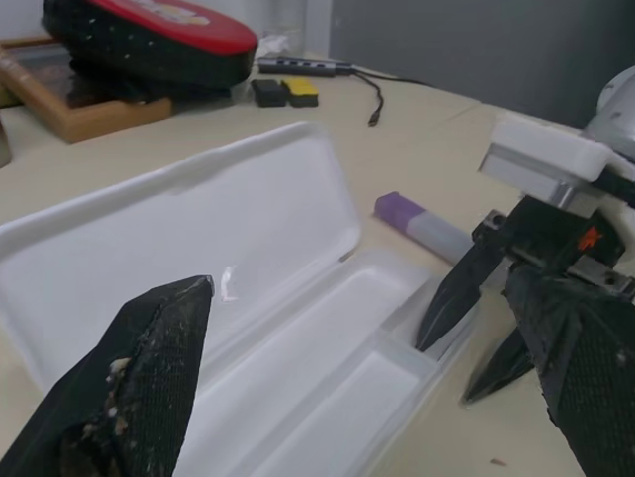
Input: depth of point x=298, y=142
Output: 29.0 centimeters
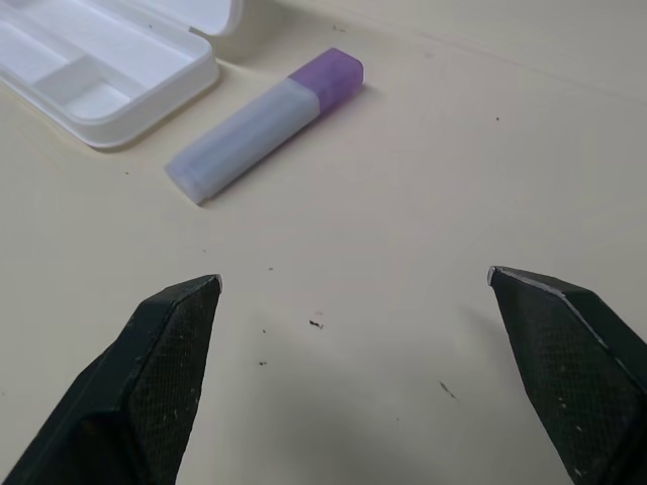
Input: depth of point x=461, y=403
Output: 10.4 centimeters
